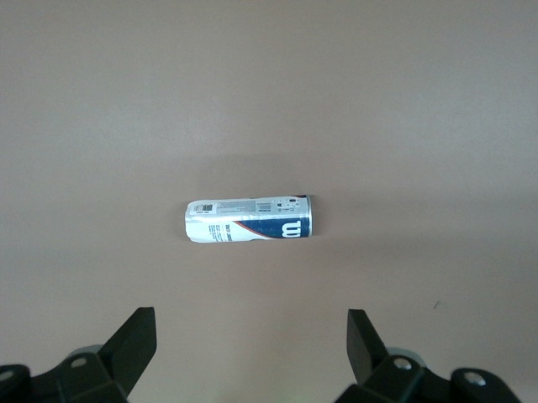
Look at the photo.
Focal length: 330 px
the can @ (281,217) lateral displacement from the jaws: Right 2.5 centimeters.
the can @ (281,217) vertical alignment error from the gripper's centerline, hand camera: Up 0.9 centimeters.
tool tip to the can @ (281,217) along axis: 37.2 centimeters.
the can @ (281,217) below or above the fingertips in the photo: Above.
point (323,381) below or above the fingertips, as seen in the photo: Below.
